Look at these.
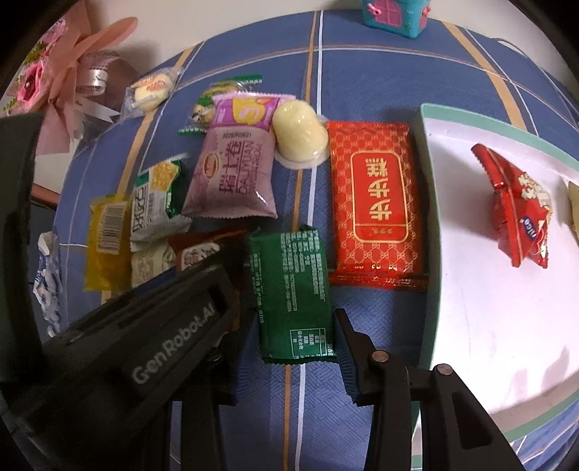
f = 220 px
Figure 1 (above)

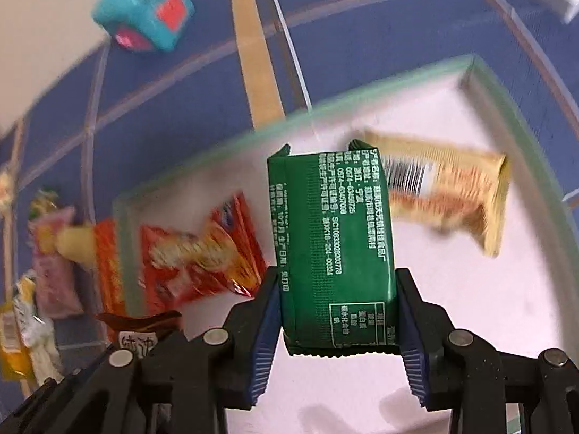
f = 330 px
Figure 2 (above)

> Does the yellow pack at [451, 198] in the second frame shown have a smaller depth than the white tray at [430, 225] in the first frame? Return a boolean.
False
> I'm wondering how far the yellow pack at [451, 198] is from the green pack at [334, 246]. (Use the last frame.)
About 3.3in.
